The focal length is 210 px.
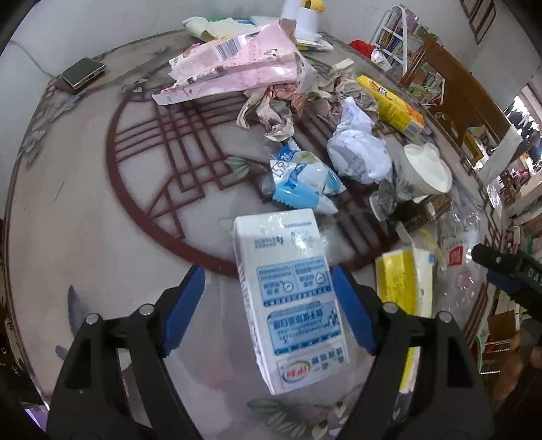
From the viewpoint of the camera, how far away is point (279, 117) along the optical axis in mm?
183

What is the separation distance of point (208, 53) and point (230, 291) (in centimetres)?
22.0

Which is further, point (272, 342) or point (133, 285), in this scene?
point (133, 285)

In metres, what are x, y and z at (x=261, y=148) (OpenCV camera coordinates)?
(-0.009, -0.064, 0.201)

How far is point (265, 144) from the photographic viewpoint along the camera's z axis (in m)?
0.204

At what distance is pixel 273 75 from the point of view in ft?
0.487

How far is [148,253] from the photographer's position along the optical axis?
0.138 metres

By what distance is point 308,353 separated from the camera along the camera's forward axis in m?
0.096

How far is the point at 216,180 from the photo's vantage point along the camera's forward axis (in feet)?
0.577

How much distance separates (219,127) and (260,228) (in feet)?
0.450

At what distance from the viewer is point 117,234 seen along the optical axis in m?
0.138

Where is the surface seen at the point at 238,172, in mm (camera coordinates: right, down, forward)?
(-28, -35, 184)

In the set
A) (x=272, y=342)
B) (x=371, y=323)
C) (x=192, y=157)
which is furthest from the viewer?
(x=192, y=157)

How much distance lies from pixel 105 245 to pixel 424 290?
0.884ft

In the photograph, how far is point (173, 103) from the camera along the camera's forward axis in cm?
20.2

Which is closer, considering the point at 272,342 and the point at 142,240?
the point at 272,342

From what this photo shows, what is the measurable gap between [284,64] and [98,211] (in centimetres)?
20.2
